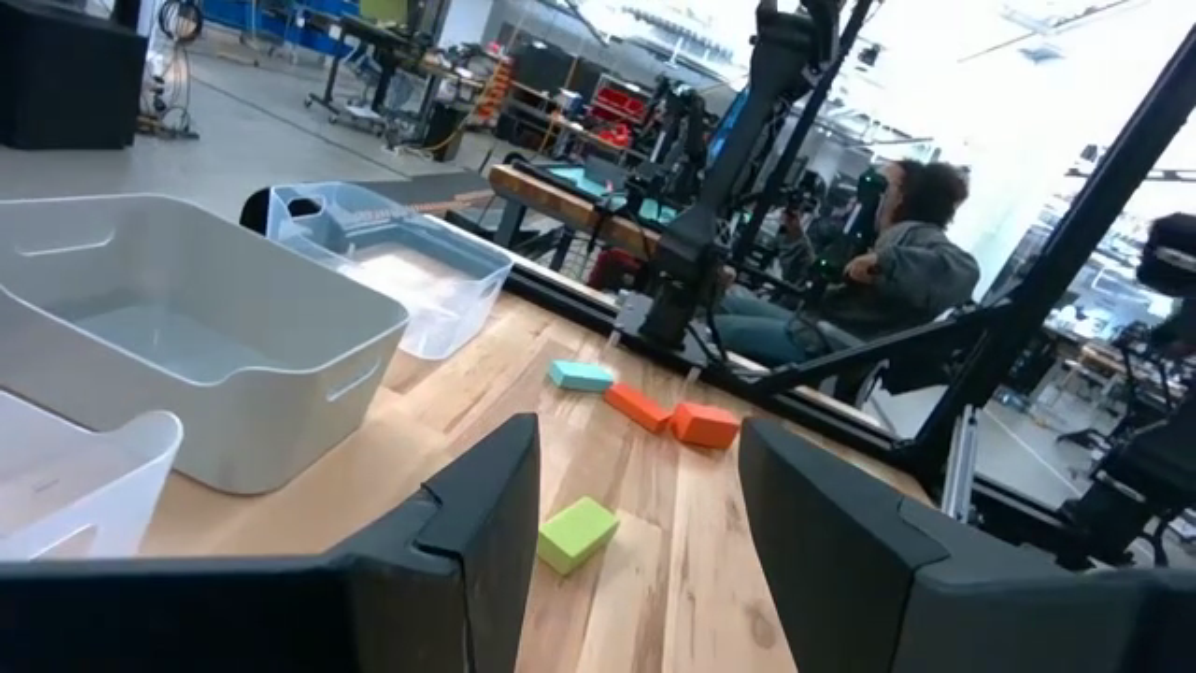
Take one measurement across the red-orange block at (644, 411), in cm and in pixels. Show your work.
True size ~ 6.4 cm
Edge pixels: (609, 388), (664, 424)
Size in the image = sqrt((664 - 609)**2 + (424 - 388)**2) = 66 px
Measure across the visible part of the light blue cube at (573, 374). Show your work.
True size ~ 6.6 cm
Edge pixels: (549, 372), (614, 380)
Size in the image = sqrt((614 - 549)**2 + (380 - 372)**2) = 65 px
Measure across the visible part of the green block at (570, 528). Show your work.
True size ~ 3.0 cm
Edge pixels: (558, 515), (592, 553)
Size in the image = sqrt((592 - 558)**2 + (553 - 515)**2) = 51 px
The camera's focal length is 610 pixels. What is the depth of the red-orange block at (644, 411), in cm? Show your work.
Distance from the camera = focal length * true size / size in the image = 610 * 6.4 / 66 = 59.2 cm
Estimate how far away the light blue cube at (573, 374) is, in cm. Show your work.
Distance from the camera = focal length * true size / size in the image = 610 * 6.6 / 65 = 61.9 cm
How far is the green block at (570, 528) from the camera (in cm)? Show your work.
Distance from the camera = focal length * true size / size in the image = 610 * 3.0 / 51 = 35.9 cm
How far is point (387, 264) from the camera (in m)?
0.68
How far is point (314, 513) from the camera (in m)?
0.31
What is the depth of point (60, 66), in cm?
268.8
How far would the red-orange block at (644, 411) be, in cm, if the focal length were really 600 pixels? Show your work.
Distance from the camera = focal length * true size / size in the image = 600 * 6.4 / 66 = 58.2 cm
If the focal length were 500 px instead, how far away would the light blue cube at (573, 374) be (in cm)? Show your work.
Distance from the camera = focal length * true size / size in the image = 500 * 6.6 / 65 = 50.8 cm
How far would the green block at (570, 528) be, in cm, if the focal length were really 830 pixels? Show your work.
Distance from the camera = focal length * true size / size in the image = 830 * 3.0 / 51 = 48.8 cm
